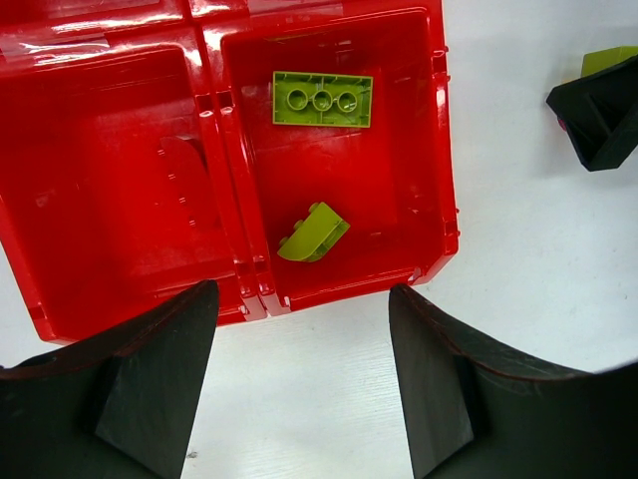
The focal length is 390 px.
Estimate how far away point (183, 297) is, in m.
0.123
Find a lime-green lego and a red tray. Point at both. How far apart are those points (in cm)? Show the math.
Lime-green lego: at (306, 99), depth: about 24.2 cm
Red tray: at (152, 179), depth: about 26.5 cm
Offset across the image: about 11.6 cm
Depth offset = 26.5 - 24.2 = 2.3 cm
Straight-line distance = sqrt(offset across the image^2 + depth offset^2) = sqrt(11.6^2 + 2.3^2) = 11.8 cm
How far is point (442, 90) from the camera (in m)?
0.203
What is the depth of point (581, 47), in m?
0.283
